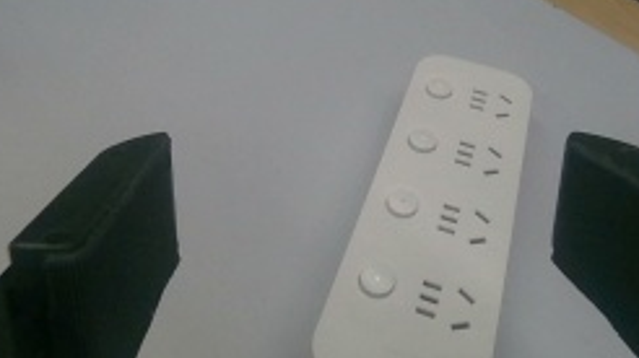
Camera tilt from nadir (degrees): 38
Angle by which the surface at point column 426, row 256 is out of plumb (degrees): 89
